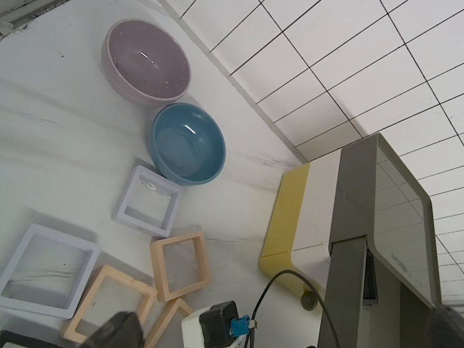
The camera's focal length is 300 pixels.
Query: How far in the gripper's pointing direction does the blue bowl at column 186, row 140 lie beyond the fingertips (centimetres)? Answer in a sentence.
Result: The along-axis distance from the fingertips to the blue bowl at column 186, row 140 works out to 37.6 centimetres.
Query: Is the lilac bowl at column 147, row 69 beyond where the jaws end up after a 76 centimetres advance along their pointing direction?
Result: no
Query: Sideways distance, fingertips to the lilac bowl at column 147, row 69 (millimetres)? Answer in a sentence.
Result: To line the gripper up with the lilac bowl at column 147, row 69, it needs to move 189 millimetres left.
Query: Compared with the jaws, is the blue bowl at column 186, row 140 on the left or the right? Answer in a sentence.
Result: The blue bowl at column 186, row 140 is positioned to the gripper's left.
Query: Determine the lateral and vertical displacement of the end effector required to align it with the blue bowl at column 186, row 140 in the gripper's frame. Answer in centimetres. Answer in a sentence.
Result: The sideways and vertical offset from the gripper's axis to the blue bowl at column 186, row 140 is 13.8 centimetres left and 12.1 centimetres down.
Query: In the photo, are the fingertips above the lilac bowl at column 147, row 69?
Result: No.
